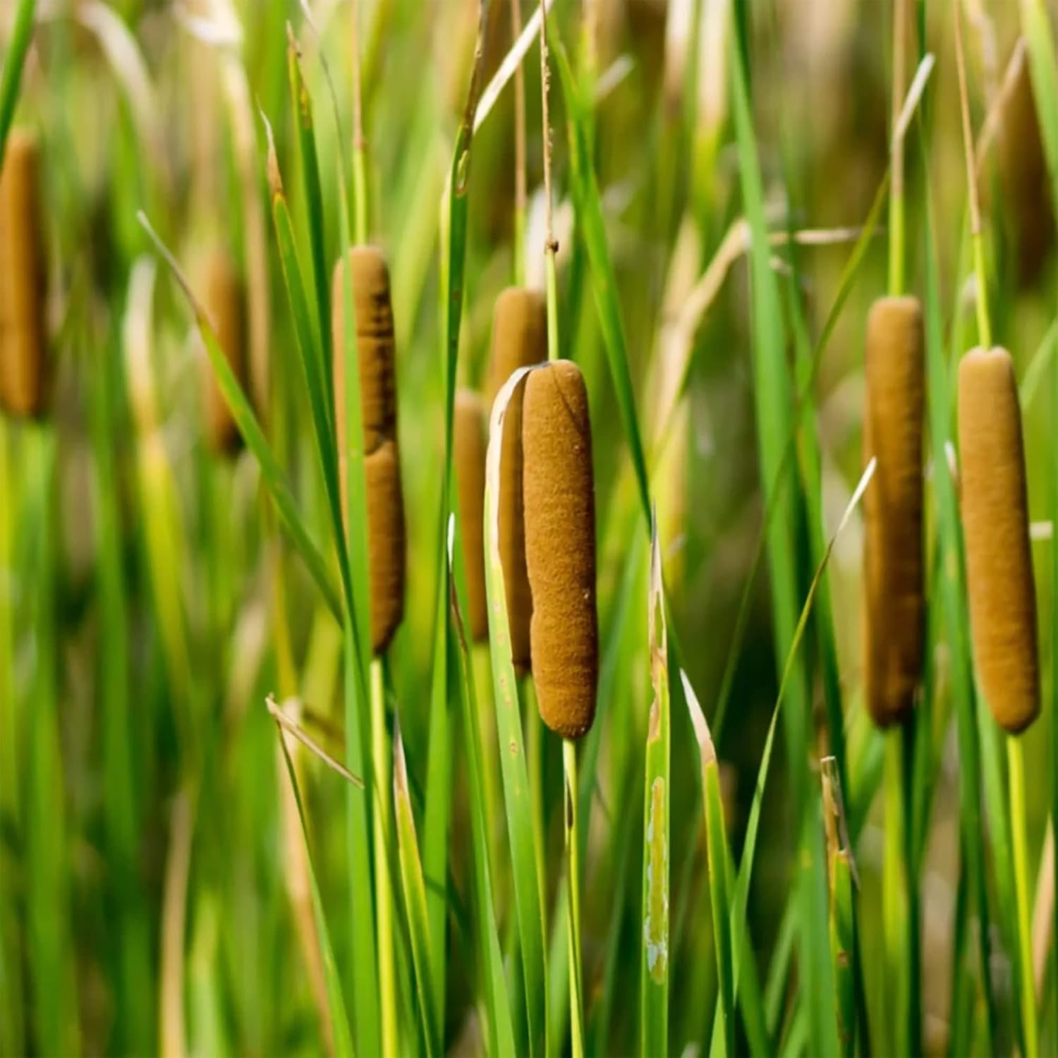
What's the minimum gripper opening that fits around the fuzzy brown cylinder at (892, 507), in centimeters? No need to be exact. 2 cm.
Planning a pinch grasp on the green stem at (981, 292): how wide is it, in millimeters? 4 mm.
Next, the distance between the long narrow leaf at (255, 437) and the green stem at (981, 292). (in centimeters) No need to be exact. 27 cm.
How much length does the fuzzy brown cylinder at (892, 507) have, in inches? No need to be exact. 6 in.
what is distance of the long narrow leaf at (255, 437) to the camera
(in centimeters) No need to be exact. 72 cm.
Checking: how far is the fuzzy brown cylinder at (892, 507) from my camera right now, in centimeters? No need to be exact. 74 cm.
